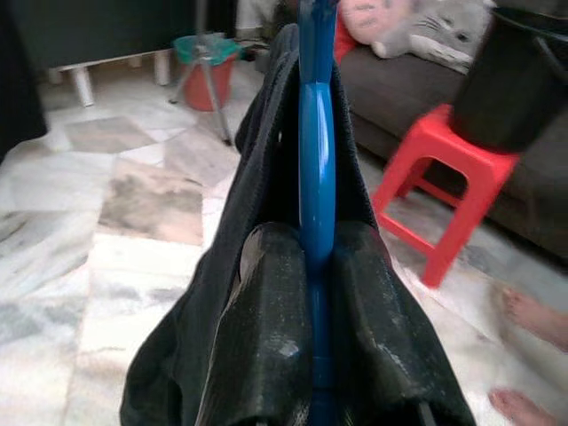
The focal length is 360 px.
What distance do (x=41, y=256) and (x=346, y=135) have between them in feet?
3.465

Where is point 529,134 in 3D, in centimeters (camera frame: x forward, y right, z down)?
(93.2, 62.6, -20.8)

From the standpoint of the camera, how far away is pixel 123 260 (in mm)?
958

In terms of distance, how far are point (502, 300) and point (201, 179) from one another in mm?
1089

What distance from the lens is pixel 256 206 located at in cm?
10.2

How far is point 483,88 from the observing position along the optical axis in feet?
3.036

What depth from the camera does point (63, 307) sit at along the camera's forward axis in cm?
84.2

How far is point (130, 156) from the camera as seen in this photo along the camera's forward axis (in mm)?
1244

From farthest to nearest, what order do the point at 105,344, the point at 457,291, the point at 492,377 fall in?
the point at 457,291
the point at 492,377
the point at 105,344

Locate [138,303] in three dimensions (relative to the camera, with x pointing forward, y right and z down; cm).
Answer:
(88.8, -37.3, 22.0)

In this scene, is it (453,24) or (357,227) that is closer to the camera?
(357,227)

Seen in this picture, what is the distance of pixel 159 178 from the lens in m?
1.198

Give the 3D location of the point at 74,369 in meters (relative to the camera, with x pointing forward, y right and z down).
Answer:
(0.758, -0.454, 0.329)

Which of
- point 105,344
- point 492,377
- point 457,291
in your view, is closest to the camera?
point 105,344

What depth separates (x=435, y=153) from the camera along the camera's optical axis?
3.308 ft

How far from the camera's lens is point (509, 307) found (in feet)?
3.828

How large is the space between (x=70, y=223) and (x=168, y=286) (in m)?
0.347

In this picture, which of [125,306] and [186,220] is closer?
[125,306]

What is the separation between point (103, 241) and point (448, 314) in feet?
3.360

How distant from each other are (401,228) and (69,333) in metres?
0.937

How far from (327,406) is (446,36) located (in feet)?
4.935

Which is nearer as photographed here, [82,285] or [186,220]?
[82,285]

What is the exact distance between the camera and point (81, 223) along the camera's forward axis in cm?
101.1
